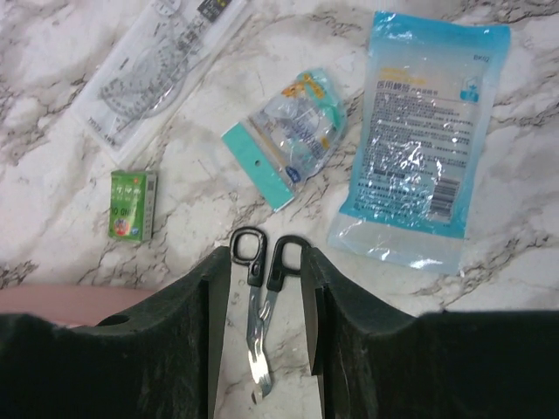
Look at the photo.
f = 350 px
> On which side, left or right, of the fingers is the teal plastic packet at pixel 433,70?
right
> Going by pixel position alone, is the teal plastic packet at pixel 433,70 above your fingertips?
yes
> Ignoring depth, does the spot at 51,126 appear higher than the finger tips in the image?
yes
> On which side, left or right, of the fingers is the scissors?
left
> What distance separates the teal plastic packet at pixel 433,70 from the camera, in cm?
~24.0 centimeters
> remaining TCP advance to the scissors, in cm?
~3.0 centimeters
